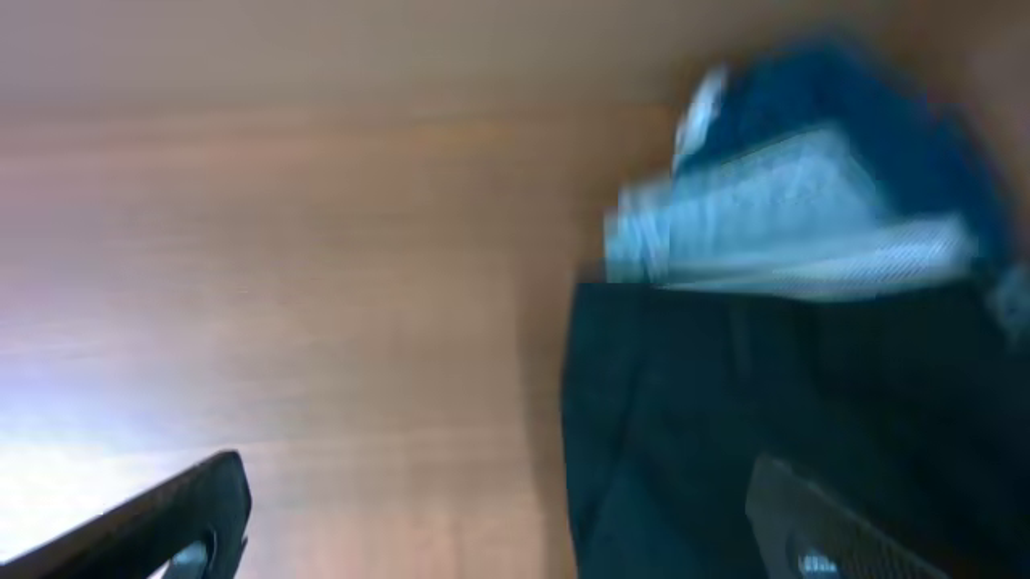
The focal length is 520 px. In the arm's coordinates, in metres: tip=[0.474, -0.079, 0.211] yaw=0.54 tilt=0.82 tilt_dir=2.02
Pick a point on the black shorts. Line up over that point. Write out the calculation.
Black shorts: pixel (773, 435)
Going straight down, the gripper lands at: (472, 494)
Gap right in the picture ~ 0.159 m
Gap up in the picture ~ 0.030 m
Picture right, in the arm's axes = (cos(yaw), sin(yaw)) = (cos(0.54), sin(0.54)) = (0.858, 0.514)
Picture up, in the arm's axes = (-sin(yaw), cos(yaw)) = (-0.514, 0.858)
Move = gap right * picture right + gap up * picture up = 0.159 * (0.858, 0.514) + 0.030 * (-0.514, 0.858) = (0.121, 0.107) m
New position = tip + move = (0.474, -0.079) + (0.121, 0.107) = (0.595, 0.028) m
Length of the move = sqrt(0.121**2 + 0.107**2) = 0.162 m
Lined up to begin with (within 0.02 m)? 0.162 >= 0.02, so no
